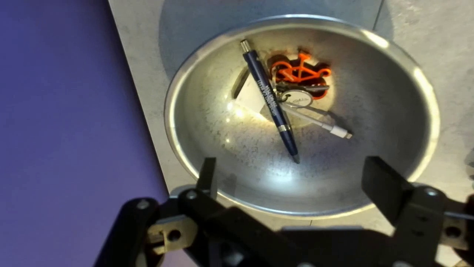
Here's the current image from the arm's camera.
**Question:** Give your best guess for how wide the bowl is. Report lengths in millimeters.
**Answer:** about 181 mm

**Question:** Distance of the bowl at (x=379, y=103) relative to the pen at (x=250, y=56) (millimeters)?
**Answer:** about 112 mm

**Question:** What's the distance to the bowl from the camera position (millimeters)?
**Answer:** about 223 mm

